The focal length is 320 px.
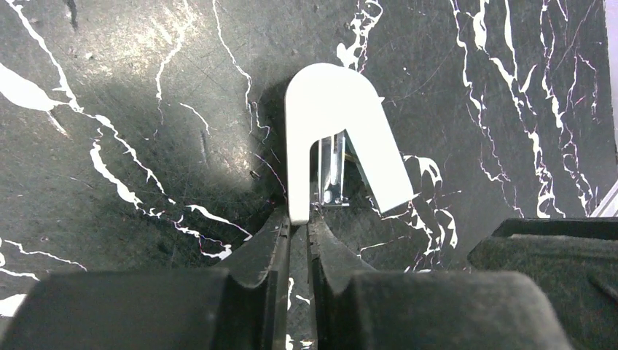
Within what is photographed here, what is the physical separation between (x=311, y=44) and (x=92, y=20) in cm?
8.3

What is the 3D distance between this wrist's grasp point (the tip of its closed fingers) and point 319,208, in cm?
1.3

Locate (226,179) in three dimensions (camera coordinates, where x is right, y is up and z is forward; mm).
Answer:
(-33, -1, 135)

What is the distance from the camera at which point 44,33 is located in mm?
98

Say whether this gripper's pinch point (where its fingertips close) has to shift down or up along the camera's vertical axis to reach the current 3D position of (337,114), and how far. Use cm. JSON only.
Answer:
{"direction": "up", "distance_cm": 4.1}

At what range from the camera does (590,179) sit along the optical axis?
0.987 feet

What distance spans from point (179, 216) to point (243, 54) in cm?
7.1

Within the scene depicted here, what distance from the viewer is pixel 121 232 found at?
120 millimetres

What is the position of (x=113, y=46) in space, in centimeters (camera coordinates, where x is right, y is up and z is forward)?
(-6.5, 4.5, 10.7)

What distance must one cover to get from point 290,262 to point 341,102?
0.279ft

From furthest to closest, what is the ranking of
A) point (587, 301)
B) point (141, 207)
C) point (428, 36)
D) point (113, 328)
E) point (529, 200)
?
1. point (529, 200)
2. point (428, 36)
3. point (141, 207)
4. point (587, 301)
5. point (113, 328)

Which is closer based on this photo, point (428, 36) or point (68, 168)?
point (68, 168)

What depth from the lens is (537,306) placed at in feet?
0.102

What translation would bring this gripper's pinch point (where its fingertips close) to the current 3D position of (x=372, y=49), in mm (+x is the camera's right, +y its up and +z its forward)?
(37, 81, 6)

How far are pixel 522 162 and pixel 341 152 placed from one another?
0.188m

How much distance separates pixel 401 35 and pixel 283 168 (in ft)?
0.307

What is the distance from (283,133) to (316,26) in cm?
5.0

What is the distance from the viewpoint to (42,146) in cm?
10.3

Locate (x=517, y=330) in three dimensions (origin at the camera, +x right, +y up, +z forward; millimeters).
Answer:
(21, -15, 30)

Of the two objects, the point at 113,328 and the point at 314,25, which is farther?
the point at 314,25

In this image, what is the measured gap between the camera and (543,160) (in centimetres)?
25.2

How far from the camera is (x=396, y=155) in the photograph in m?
0.124

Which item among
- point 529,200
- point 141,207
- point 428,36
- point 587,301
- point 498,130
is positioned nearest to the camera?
point 587,301

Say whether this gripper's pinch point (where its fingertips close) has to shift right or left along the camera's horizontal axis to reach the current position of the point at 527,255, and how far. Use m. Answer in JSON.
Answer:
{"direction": "right", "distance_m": 0.078}

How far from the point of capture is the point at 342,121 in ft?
0.383

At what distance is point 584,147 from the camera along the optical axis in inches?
11.07

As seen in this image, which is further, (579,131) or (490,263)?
(579,131)
